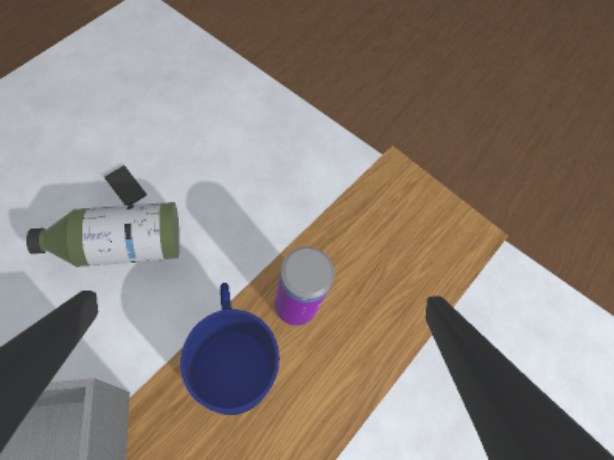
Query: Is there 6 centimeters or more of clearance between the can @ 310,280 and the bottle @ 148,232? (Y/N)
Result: Y
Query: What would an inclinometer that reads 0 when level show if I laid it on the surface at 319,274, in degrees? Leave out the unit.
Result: 0
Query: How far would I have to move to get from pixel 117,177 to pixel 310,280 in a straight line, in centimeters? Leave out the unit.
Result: 33
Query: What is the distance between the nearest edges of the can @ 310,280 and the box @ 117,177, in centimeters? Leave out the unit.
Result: 22
